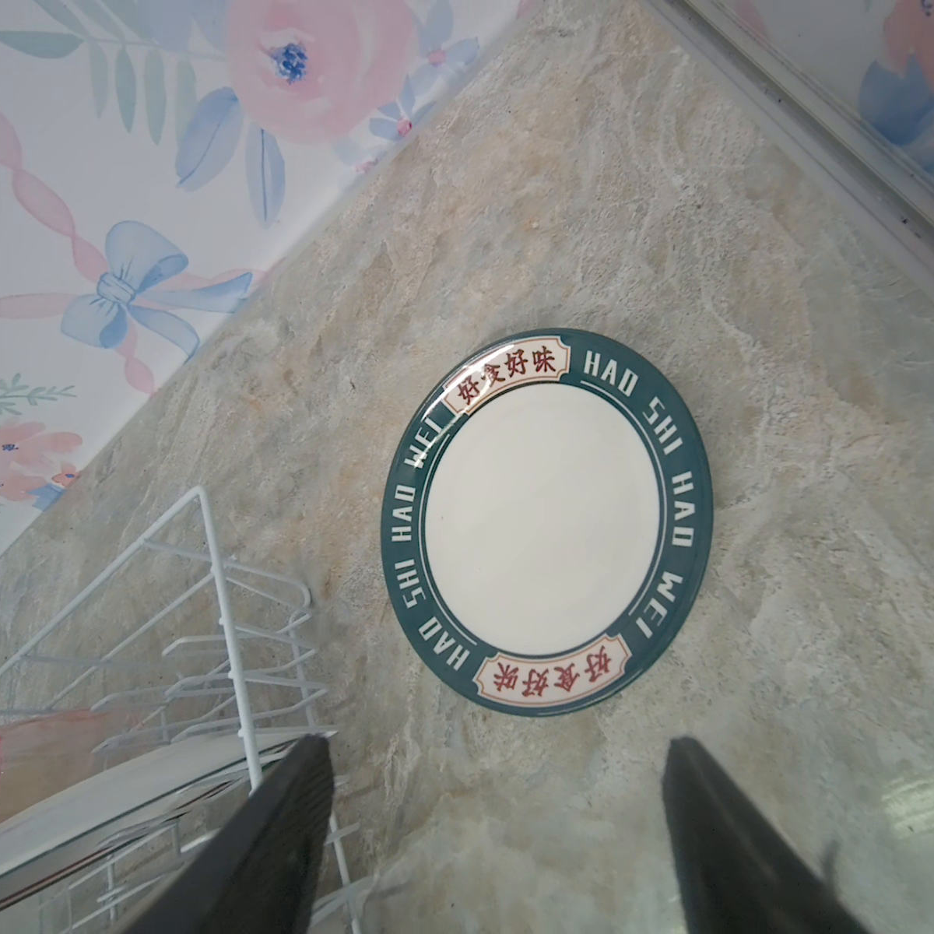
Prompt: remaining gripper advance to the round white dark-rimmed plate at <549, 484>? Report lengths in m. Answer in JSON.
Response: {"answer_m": 0.20}

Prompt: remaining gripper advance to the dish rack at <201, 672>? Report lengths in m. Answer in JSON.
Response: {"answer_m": 0.25}

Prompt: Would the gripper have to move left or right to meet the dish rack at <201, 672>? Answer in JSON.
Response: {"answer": "left"}

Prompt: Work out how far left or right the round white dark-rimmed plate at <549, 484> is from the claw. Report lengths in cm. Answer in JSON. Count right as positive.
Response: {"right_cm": 3}

